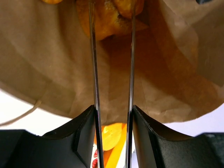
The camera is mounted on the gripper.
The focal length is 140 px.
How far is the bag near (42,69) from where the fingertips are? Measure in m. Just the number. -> 0.097
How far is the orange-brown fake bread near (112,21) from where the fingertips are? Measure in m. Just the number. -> 0.156
